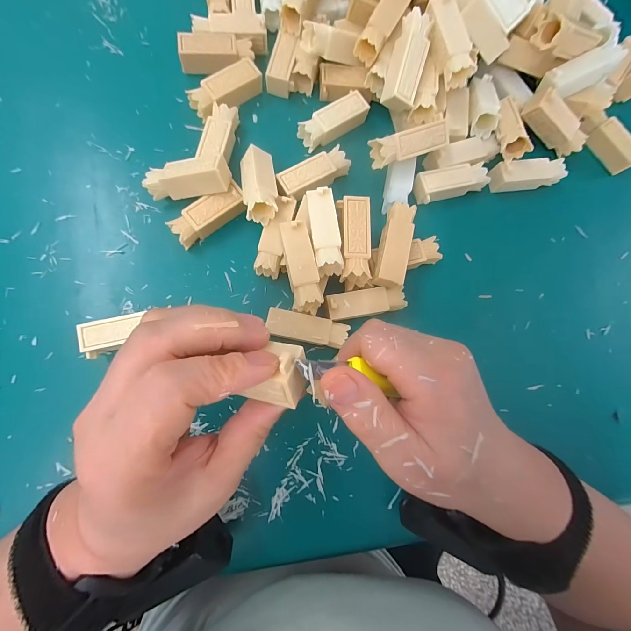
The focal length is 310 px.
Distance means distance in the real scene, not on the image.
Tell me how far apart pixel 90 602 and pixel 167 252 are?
0.678 ft

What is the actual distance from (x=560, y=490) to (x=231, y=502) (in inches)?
7.99

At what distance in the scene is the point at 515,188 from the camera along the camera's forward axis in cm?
27.8

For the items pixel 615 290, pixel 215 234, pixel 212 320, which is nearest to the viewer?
pixel 212 320

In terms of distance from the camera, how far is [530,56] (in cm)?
26.3

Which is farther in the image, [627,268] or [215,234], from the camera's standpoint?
[627,268]

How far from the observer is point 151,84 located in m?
0.265

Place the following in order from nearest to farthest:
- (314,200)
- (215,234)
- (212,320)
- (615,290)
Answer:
(212,320) → (314,200) → (215,234) → (615,290)

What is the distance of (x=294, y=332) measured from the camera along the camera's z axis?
223 mm

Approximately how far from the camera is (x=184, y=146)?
0.261m

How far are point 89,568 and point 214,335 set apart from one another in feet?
0.395

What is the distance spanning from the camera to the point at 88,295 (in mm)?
232

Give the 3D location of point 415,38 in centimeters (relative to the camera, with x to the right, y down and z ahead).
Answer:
(7.4, -20.6, 23.0)

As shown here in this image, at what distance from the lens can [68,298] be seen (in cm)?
23.1

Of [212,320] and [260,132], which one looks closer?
[212,320]

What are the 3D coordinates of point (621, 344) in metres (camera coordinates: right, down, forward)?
(0.272, 0.026, 0.275)

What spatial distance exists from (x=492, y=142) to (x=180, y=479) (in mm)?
332

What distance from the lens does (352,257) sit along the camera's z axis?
222 millimetres

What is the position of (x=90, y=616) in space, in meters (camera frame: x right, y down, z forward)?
(-0.099, 0.132, 0.136)

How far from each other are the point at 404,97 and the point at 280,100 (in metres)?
0.109

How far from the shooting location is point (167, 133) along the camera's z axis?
0.852 feet

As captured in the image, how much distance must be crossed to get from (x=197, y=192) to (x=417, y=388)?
0.203 m

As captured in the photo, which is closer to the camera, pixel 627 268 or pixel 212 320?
pixel 212 320
